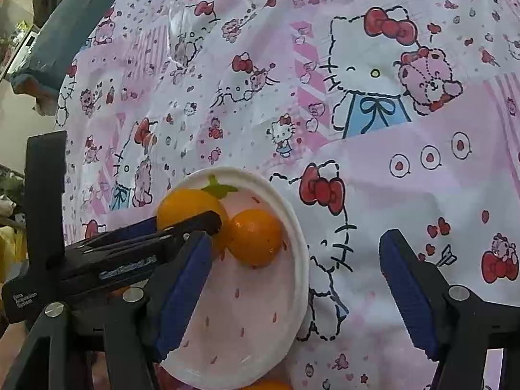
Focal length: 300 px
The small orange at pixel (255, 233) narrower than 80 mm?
Yep

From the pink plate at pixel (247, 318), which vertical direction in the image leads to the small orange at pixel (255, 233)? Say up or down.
Up

